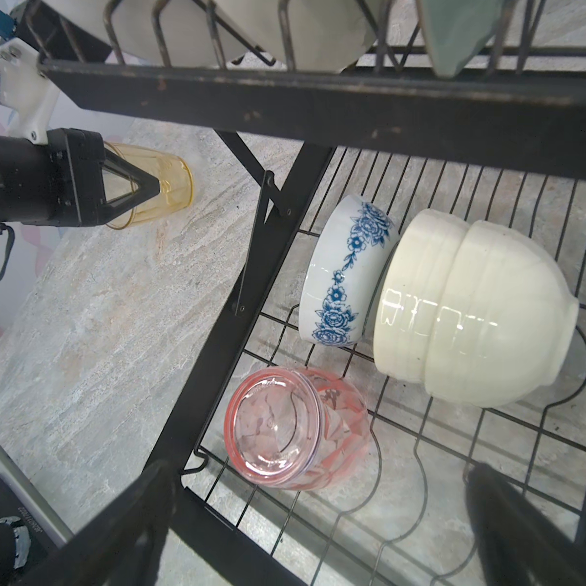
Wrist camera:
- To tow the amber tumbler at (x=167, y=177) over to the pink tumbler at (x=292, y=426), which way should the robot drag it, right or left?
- Right.
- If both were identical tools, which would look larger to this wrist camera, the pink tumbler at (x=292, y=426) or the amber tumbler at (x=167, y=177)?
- The pink tumbler.
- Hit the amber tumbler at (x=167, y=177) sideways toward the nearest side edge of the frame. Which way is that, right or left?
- Left.
